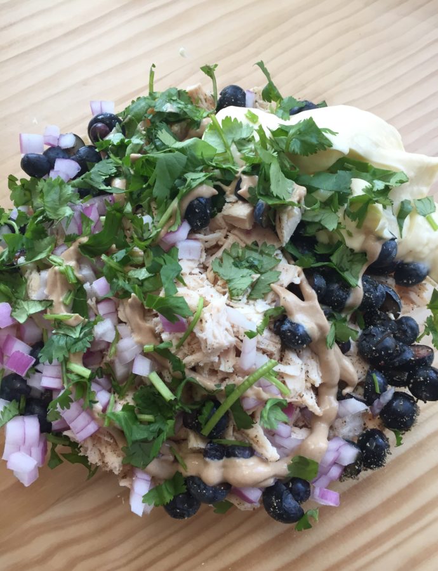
Prompt: i need the depth for the blueberry at <207, 490>
Answer in cm.
Response: Around 30.3 centimeters.

Prompt: what depth is the cilantro stem at <238, 394> at
Answer in cm.
Response: I'd estimate 29.3 centimeters.

Prompt: Please verify whether the lens is less than 60 centimeters from the red onion piece at <248, 353>.
Response: Yes

Prompt: Along the viewing direction, how far away is the diced red onion at <31, 431> (cm)?
Response: Estimated at 31.8 centimeters.

Prompt: Measure the cilantro stem at <238, 394> to the diced red onion at <31, 431>, straight line. Answer in cm.
Response: Around 8.3 centimeters, point to point.

Prompt: So how far is the blueberry at <207, 490> from the point at <219, 481> (cm)?
Response: About 0.5 centimeters apart.

